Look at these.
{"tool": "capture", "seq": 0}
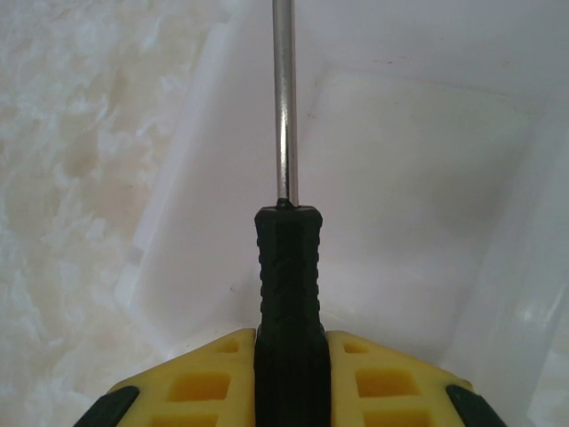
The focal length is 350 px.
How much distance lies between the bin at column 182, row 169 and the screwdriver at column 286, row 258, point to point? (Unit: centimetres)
5.7 cm
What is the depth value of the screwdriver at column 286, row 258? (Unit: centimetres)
7.8 cm
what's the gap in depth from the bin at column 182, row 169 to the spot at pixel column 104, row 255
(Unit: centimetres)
12.2 cm
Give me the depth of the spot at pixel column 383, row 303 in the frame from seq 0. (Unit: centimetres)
16.1 cm
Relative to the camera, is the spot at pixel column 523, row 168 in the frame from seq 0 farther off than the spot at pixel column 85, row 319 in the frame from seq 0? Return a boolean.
False
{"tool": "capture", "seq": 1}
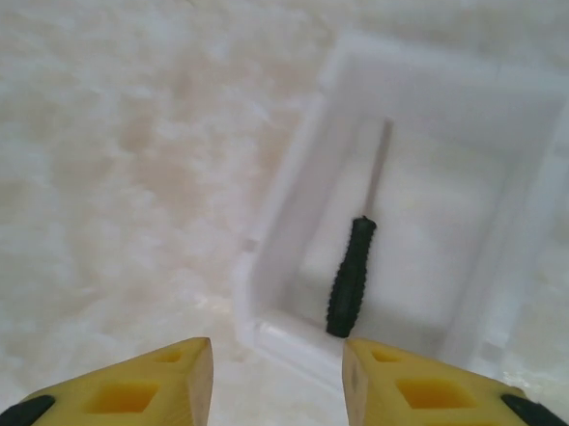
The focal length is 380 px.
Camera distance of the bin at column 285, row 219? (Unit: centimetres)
20.2 cm
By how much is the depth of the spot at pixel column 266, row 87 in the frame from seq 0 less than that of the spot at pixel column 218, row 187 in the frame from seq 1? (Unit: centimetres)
15.0 cm
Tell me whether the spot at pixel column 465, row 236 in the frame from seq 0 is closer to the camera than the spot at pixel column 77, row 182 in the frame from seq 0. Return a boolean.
True
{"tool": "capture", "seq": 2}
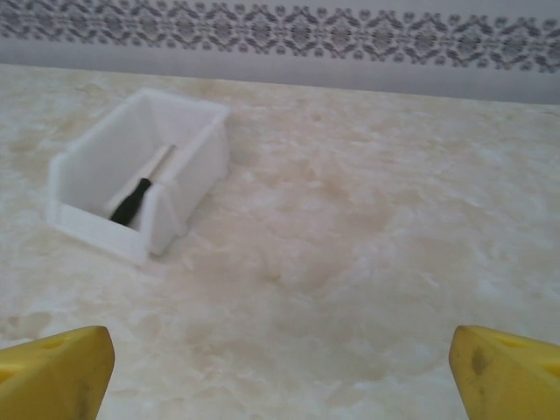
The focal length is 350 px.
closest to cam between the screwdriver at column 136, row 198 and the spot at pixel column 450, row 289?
The spot at pixel column 450, row 289
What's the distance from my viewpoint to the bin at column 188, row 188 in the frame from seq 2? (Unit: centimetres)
34.3 cm
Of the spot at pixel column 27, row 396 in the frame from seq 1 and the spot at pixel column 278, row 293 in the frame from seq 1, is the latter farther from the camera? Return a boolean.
False
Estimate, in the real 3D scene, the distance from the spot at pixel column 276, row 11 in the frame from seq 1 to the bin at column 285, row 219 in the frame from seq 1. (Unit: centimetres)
20.4 cm
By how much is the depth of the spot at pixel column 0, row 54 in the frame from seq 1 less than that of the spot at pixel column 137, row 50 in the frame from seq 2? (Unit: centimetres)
16.5 cm
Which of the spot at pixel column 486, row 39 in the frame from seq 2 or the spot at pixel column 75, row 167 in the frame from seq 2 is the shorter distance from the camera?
The spot at pixel column 75, row 167 in the frame from seq 2
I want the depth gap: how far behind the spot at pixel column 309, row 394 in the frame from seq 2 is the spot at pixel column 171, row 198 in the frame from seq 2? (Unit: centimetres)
5.1 cm
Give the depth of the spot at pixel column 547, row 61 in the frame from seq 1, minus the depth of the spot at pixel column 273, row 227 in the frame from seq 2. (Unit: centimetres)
-11.8 cm
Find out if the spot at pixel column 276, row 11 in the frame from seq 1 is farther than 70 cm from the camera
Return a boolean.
False
